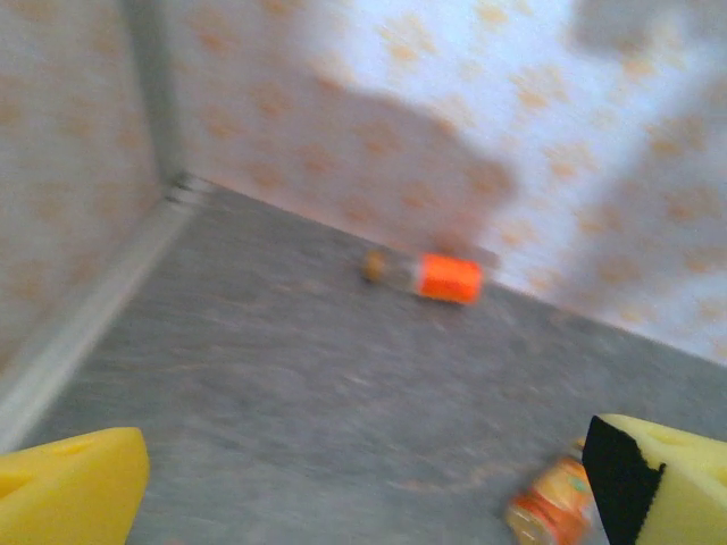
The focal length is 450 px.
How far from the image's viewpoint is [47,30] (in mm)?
403

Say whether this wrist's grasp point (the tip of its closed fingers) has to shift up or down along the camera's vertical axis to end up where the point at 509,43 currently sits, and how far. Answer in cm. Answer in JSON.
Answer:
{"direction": "up", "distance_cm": 25.5}

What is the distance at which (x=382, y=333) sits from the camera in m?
0.577

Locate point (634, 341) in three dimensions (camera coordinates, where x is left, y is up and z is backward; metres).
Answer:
(-0.407, -0.100, -0.653)

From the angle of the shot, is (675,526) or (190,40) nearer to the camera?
(675,526)

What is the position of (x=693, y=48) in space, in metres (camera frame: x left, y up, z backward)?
(-0.292, 0.196, -0.386)

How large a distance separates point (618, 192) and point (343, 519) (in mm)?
465

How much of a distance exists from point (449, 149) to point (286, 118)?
20.7 centimetres

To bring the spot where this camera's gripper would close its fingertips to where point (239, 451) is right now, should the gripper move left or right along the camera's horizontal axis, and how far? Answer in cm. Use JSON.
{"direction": "left", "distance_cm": 12.4}

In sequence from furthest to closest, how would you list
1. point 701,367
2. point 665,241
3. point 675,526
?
point 701,367 > point 665,241 > point 675,526

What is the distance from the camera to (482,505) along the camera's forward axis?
0.477 m

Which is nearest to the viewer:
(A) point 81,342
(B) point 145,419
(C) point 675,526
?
(C) point 675,526

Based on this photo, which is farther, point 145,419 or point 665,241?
point 665,241

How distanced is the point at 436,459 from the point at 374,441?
0.239 feet

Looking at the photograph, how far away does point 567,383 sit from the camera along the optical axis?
588 millimetres

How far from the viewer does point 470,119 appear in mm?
493

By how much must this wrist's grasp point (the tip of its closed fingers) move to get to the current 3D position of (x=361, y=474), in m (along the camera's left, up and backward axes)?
(-0.003, -0.178, -0.378)

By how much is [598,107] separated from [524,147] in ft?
0.267

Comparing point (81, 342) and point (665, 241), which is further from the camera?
point (665, 241)

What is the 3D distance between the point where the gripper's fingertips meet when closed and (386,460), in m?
0.427

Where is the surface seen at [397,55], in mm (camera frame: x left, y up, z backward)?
(-41, 228, -464)

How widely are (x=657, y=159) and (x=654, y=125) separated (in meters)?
0.041

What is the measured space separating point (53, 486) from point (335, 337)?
49.2cm

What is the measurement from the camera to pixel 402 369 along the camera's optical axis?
0.552 m

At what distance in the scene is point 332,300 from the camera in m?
0.589

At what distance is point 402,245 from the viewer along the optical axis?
0.671 m

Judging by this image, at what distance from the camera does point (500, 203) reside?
565 millimetres
